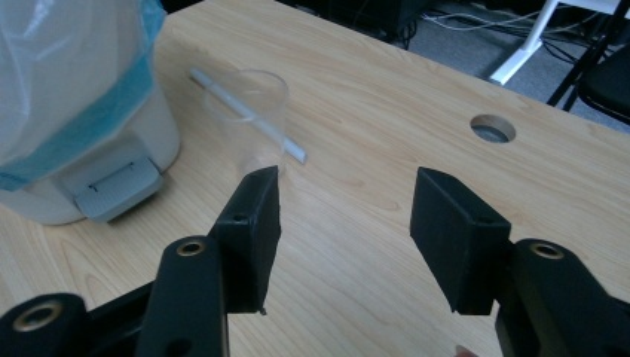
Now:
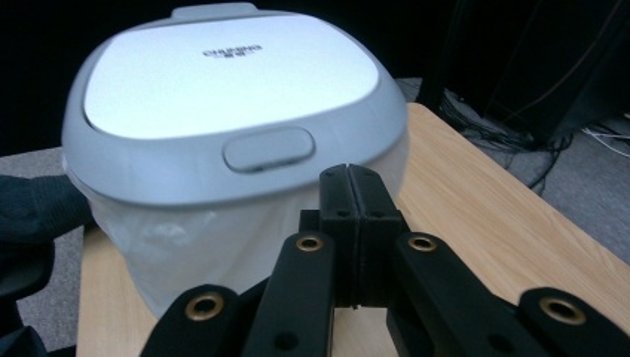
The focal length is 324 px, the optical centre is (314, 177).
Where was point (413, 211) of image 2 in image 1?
[242, 68]
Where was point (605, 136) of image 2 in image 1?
[440, 18]
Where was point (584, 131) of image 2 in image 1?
[424, 18]
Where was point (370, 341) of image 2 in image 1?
[211, 168]
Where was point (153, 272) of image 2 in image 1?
out of view
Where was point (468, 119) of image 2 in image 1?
hidden
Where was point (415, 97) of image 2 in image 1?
hidden
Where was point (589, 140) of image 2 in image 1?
[429, 25]
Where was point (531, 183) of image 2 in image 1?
hidden
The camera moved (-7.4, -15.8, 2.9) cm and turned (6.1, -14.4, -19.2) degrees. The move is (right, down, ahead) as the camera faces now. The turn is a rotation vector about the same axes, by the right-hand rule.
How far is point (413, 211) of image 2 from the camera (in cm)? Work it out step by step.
In image 1: (242, 68)
Lens distortion: small
Corrected for the turn = (242, 68) rotated by (-6.1, 14.4, 19.2) degrees = (356, 102)
Disparity in y = 102 - 211 = -109 px
Pixels from centre = 102 - 177 = -75 px
Depth = (focal length × move down - pixels from centre × move ahead) / disparity = (324 × (-15.8) - (-75) × 2.9) / (-109) = (-5119.2 - (-217.5)) / (-109) = -4901.7 / (-109) = 45.0 cm
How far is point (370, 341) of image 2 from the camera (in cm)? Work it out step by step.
In image 1: (211, 168)
Lens distortion: small
Corrected for the turn = (211, 168) rotated by (-6.1, 14.4, 19.2) degrees = (297, 183)
Disparity in y = 183 - 341 = -158 px
Pixels from centre = 183 - 177 = 6 px
Depth = (focal length × move down - pixels from centre × move ahead) / disparity = (324 × (-15.8) - 6 × 2.9) / (-158) = (-5119.2 - 17.4) / (-158) = -5136.6 / (-158) = 32.5 cm
